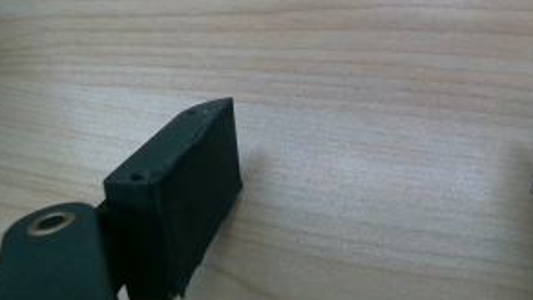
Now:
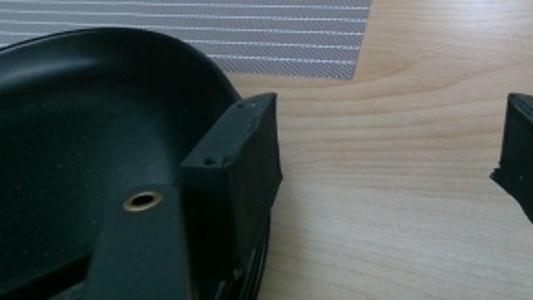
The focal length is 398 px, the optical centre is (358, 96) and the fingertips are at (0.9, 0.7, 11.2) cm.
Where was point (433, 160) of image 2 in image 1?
[229, 46]
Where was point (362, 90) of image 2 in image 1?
out of view
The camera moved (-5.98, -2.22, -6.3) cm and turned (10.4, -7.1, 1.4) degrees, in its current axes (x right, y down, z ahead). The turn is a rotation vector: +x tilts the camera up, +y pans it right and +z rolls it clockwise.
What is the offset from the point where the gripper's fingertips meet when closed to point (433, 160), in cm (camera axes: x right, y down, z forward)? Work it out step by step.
Same point in image 1: (229, 46)
Lens distortion: small
With the camera's turn undone = (229, 46) rotated by (-10.4, 7.1, -1.4) degrees = (282, 121)
Disparity in x = 282 - 433 = -151 px
Pixels from centre = 282 - 358 = -76 px
Depth = (focal length * move right - pixels from centre * move ahead) / disparity = (398 * (-5.98) - (-76) * (-6.3)) / (-151) = (-2380.04 - 478.8) / (-151) = -2858.84 / (-151) = 18.9 cm
Right of the camera = (x - centre x) * depth / focal length = (433 - 358) * 18.9 / 398 = 3.6 cm
Down from the camera = (y - centre y) * depth / focal length = (160 - 96) * 18.9 / 398 = 3.0 cm
Offset = (right, down, depth) - fingertips = (3.6, 3.0, 18.9) - (0.9, 0.7, 11.2) = (2.7, 2.3, 7.7) cm
Is that point where the fingertips would close? no
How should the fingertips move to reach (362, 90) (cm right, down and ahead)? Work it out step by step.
Same point in image 1: out of view, so can't triangulate
Estimated depth ~ 22.3 cm
Right of the camera = (x - centre x) * depth / focal length = (362 - 358) * 22.3 / 398 = 0.2 cm
Down from the camera = (y - centre y) * depth / focal length = (90 - 96) * 22.3 / 398 = -0.3 cm
Offset = (right, down, depth) - fingertips = (0.2, -0.3, 22.3) - (0.9, 0.7, 11.2) = (-0.7, -1.0, 11.1) cm
Is that point where the fingertips would close? no
